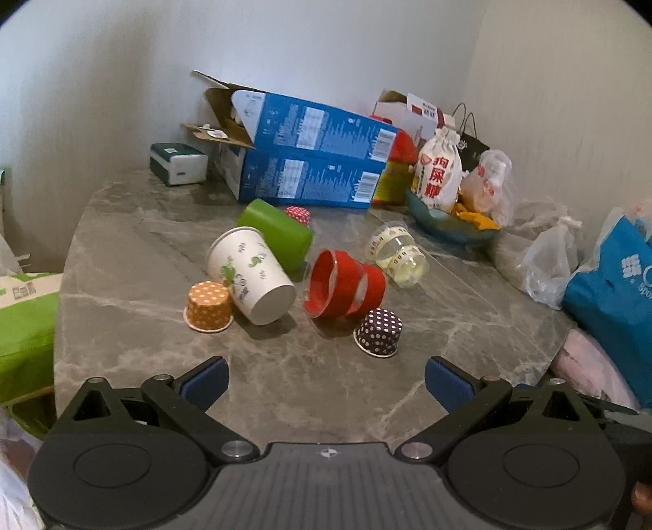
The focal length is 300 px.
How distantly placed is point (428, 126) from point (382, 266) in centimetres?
63.3

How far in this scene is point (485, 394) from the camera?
83 mm

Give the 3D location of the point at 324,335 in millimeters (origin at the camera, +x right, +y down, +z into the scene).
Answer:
(-1, 45, 304)

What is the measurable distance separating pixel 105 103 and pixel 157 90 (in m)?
0.122

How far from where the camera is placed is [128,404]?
0.254 feet

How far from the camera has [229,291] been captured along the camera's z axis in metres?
0.276

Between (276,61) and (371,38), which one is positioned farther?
(371,38)

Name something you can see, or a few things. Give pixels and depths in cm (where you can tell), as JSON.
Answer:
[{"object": "blue bag", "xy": [611, 294]}, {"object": "red cup", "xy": [344, 285], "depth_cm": 28.6}, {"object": "green cup", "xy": [278, 235], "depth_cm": 34.2}, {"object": "grey marble table", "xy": [134, 241], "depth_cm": 34.5}, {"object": "small green-white box", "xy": [179, 163], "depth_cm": 50.2}]

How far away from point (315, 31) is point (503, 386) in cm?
84.6

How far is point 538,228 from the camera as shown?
1.959ft

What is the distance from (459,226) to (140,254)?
56.5 cm

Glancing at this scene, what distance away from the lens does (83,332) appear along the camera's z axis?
0.695 ft

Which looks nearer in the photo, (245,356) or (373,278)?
(245,356)

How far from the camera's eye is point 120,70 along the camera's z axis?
403mm

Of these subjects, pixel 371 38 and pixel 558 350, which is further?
pixel 371 38

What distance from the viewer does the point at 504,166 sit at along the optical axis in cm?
52.6

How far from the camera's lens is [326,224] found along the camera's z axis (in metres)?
0.537

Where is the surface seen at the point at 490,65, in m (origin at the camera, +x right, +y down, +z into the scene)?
(0.610, -0.833, 0.775)
